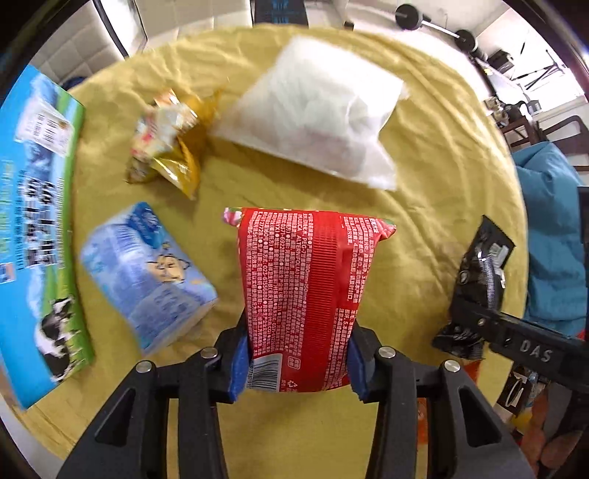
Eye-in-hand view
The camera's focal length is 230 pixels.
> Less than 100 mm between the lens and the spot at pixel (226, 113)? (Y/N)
N.
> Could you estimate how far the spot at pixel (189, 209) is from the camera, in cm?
16.5 cm.
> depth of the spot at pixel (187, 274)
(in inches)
6.0 in.
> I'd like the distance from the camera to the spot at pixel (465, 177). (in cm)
17.8 cm.
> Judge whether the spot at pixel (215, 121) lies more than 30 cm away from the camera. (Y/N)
N.
